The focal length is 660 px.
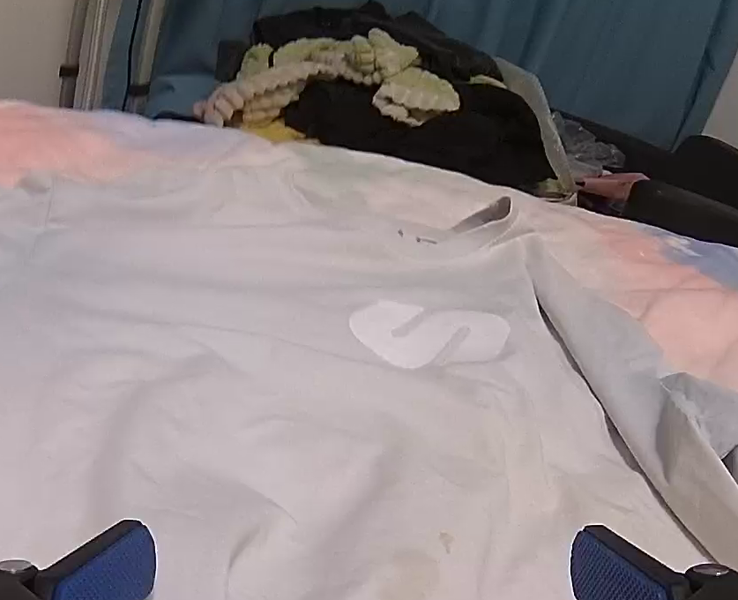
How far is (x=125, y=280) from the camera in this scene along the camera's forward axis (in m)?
0.341

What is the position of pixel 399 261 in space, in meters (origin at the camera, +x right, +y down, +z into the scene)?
(0.022, -0.028, 0.480)

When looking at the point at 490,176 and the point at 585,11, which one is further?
the point at 585,11

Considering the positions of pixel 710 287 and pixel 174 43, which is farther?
pixel 174 43

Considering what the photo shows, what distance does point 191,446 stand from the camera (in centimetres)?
25.3

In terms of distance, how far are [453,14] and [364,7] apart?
235mm

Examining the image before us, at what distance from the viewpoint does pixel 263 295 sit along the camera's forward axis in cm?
37.7

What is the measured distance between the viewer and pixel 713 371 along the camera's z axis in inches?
19.70

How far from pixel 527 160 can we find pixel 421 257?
2.923ft

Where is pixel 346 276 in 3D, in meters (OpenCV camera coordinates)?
(-0.015, -0.015, 0.426)

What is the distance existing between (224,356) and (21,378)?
0.100 meters

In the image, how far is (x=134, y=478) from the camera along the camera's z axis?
22.5 centimetres

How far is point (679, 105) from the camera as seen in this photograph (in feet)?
6.117

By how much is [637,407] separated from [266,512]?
247mm

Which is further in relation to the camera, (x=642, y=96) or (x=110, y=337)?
(x=642, y=96)

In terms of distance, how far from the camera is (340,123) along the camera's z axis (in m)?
1.245

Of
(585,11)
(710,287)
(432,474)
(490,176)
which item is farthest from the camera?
(585,11)

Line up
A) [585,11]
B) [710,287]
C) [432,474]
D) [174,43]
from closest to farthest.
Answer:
[432,474] → [710,287] → [174,43] → [585,11]

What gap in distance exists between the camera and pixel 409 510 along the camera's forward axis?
251 mm

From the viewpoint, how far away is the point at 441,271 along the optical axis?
18.98 inches

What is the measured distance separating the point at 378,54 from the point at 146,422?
1.173 m

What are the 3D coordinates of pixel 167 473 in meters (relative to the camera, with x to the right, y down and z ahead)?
(-0.076, 0.064, 0.234)

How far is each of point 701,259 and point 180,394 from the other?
2.248 feet
